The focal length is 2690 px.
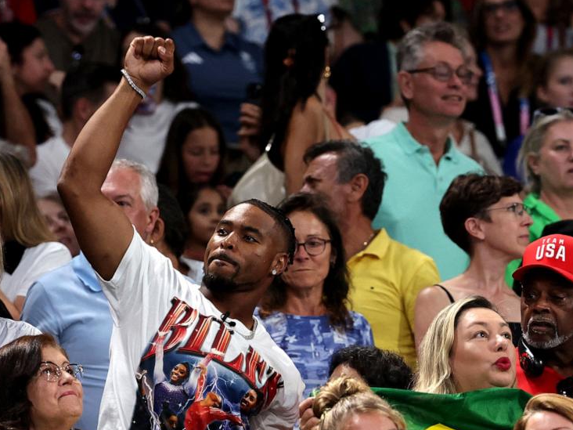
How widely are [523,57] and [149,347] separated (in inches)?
399

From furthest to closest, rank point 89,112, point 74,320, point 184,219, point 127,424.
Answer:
point 89,112
point 184,219
point 74,320
point 127,424

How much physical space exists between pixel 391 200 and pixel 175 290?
197 inches

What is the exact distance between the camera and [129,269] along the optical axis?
899cm

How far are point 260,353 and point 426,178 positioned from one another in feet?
16.4

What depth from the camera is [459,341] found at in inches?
402

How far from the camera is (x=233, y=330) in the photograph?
9499 millimetres

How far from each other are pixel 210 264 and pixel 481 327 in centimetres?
115

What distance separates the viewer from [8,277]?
1260 cm

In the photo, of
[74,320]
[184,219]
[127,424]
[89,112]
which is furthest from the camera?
[89,112]

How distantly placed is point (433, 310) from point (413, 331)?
0.55m

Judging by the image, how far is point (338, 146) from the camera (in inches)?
531

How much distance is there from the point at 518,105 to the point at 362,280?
19.7 ft

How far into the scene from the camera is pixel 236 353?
9366 mm

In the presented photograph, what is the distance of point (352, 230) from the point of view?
13229 mm

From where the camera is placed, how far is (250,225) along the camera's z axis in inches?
390

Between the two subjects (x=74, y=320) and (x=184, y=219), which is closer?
(x=74, y=320)

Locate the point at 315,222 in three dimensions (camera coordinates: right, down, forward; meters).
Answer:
(0.13, 0.03, 11.95)

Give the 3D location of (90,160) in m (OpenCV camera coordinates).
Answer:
(-0.63, -0.17, 8.68)

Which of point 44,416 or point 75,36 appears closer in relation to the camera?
point 44,416

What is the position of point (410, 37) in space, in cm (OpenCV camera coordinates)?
(71, -101, 1531)

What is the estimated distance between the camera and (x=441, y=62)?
587 inches

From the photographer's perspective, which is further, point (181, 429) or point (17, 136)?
point (17, 136)
